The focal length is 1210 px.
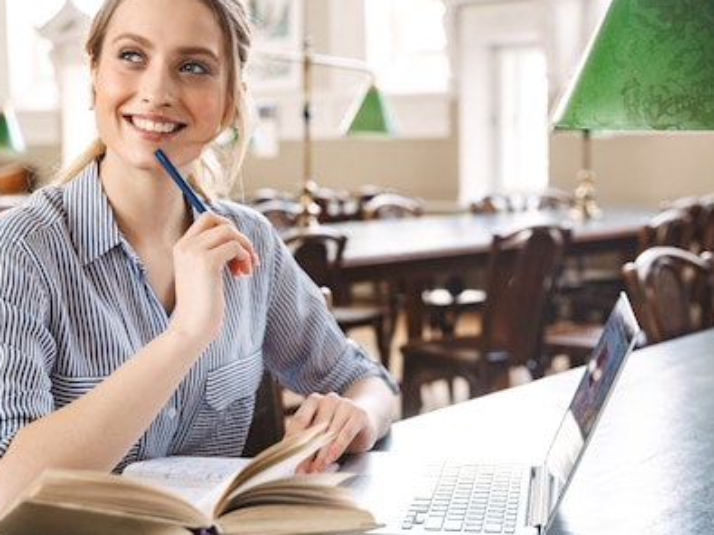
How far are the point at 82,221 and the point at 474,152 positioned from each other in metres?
7.83

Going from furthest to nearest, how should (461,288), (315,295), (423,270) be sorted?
(461,288) > (423,270) > (315,295)

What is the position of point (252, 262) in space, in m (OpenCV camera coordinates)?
(-0.13, -0.01, 1.52)

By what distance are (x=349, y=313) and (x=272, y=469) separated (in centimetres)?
379

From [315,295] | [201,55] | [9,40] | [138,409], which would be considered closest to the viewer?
[138,409]

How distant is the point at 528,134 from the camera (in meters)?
9.16

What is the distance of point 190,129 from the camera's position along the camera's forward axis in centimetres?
159

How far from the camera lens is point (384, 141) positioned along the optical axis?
9829 millimetres

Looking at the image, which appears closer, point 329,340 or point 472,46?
point 329,340

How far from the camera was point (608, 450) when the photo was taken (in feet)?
5.19

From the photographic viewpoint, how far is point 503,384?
4092mm

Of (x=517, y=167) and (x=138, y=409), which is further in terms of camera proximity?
(x=517, y=167)

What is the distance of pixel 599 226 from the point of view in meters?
5.81

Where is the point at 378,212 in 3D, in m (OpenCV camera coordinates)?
(0.12, -0.31, 6.74)

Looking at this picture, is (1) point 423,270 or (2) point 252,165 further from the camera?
(2) point 252,165

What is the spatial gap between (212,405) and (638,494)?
0.58 metres

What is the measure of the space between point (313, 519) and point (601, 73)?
0.58 m

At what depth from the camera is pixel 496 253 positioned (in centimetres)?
395

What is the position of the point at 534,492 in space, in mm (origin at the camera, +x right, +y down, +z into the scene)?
(194, 247, 1333)

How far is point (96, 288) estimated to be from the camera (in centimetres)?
153

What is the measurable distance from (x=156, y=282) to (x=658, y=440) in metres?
0.71

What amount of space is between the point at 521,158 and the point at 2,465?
323 inches

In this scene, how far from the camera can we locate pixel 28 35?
42.3ft
